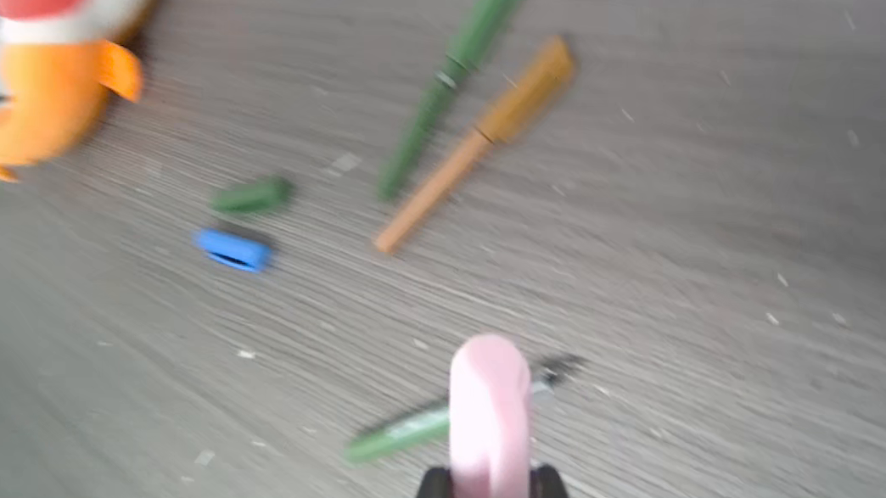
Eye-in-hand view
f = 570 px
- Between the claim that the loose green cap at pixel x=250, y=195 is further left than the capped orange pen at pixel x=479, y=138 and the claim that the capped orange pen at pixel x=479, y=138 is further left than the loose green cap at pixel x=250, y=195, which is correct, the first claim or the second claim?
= the first claim
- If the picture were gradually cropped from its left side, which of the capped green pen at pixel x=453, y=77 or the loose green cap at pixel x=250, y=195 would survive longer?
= the capped green pen
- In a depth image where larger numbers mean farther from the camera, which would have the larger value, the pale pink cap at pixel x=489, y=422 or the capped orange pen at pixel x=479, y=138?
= the capped orange pen
